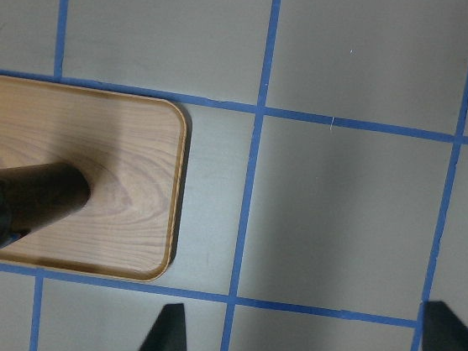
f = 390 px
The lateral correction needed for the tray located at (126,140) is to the left.
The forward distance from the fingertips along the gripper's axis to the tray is 31 centimetres.
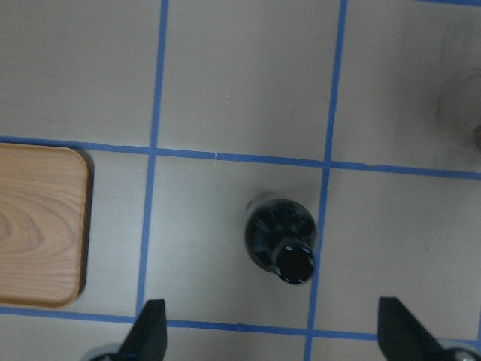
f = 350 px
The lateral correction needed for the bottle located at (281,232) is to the right.
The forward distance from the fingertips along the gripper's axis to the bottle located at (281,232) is 14 centimetres.
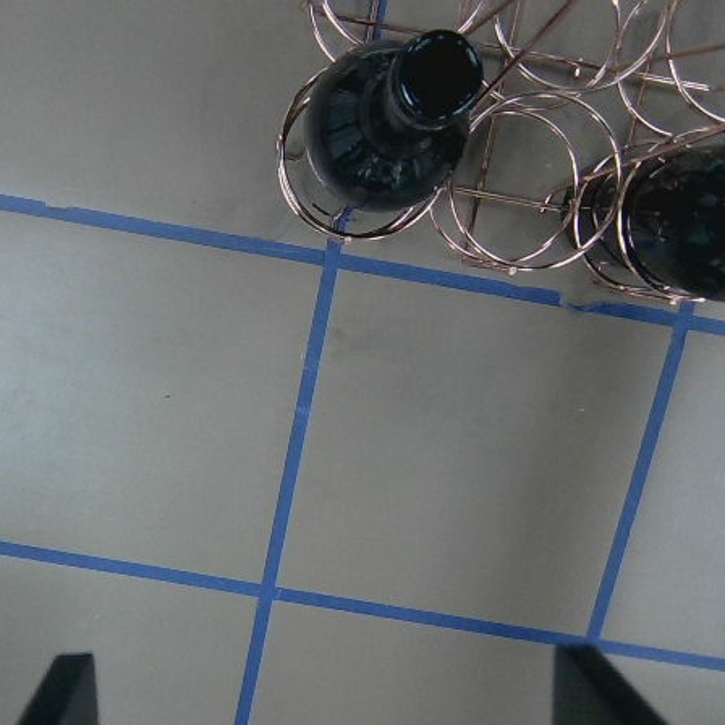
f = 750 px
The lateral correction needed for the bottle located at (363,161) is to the right.
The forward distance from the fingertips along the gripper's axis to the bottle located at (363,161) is 16 centimetres.
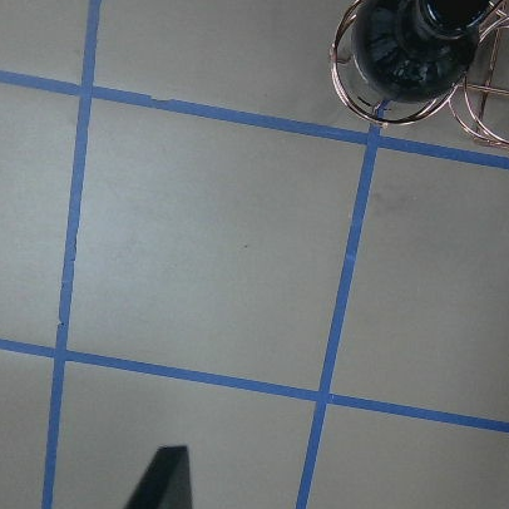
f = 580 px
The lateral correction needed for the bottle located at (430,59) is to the right.
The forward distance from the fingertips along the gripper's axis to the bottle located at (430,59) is 16 centimetres.
